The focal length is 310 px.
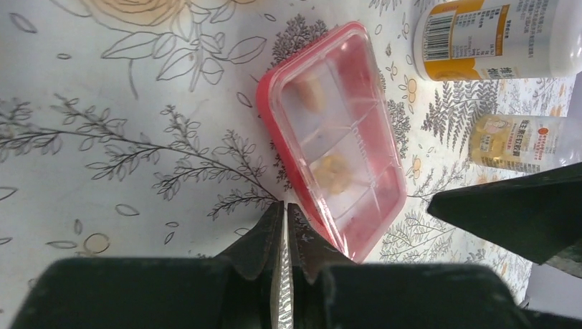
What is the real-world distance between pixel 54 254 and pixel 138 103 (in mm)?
55

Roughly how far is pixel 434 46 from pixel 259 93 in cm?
13.1

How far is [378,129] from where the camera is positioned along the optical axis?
0.179 meters

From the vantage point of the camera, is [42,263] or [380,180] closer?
[42,263]

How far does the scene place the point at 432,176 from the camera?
25.7 cm

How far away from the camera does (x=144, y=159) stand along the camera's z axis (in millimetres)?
109

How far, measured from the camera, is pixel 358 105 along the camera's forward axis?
16.5cm

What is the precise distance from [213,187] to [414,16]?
0.172m

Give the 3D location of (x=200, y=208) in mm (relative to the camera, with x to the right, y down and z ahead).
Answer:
(-37, 18, 126)

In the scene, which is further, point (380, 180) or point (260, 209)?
point (380, 180)

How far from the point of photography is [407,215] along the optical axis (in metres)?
0.240

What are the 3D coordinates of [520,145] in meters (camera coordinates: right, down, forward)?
(0.197, -0.016, 0.264)

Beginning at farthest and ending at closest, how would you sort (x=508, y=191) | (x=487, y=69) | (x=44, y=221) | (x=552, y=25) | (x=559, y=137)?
(x=559, y=137) → (x=487, y=69) → (x=552, y=25) → (x=508, y=191) → (x=44, y=221)

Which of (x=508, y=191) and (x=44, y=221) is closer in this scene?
(x=44, y=221)

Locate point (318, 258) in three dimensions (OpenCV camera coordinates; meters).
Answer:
(0.007, 0.025, 0.081)

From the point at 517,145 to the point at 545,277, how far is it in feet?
1.767

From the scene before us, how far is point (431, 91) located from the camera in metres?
0.233

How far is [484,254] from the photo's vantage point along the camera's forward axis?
0.389 m

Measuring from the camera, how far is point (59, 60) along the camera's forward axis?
0.294 ft

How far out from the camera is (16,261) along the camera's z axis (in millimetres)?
90

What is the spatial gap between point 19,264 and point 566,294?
83.2cm

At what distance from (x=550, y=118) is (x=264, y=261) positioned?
0.973 ft

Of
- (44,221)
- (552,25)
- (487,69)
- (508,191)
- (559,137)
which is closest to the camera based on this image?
(44,221)
